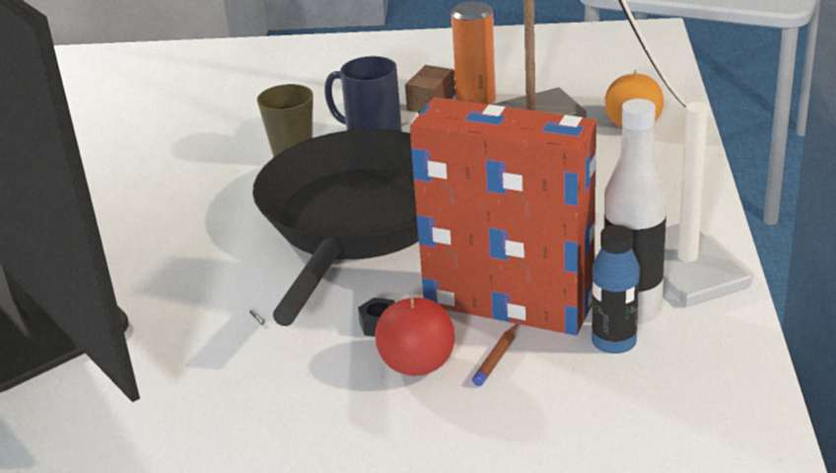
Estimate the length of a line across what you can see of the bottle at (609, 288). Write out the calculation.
Actual size: about 4.3 cm
Opposite edges: (593, 288), (638, 289)
Apparent size = sqrt((638 - 593)^2 + (289 - 288)^2) = 45 px
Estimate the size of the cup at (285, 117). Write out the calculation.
Actual size: about 6.2 cm
Opposite edges: (263, 124), (312, 109)
Apparent size = sqrt((312 - 263)^2 + (124 - 109)^2) = 51 px
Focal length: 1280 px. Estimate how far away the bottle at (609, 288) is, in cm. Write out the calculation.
Distance = focal length * actual size / apparent size = 1280 * 4.3 / 45 = 122.3 cm
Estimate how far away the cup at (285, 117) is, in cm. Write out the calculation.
Distance = focal length * actual size / apparent size = 1280 * 6.2 / 51 = 155.6 cm
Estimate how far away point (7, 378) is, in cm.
126.6
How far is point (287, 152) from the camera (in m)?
1.539
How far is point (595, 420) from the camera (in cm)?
117.5
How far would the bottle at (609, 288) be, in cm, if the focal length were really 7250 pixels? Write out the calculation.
Distance = focal length * actual size / apparent size = 7250 * 4.3 / 45 = 692.8 cm
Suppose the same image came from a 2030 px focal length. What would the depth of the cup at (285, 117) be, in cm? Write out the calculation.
Distance = focal length * actual size / apparent size = 2030 * 6.2 / 51 = 246.8 cm
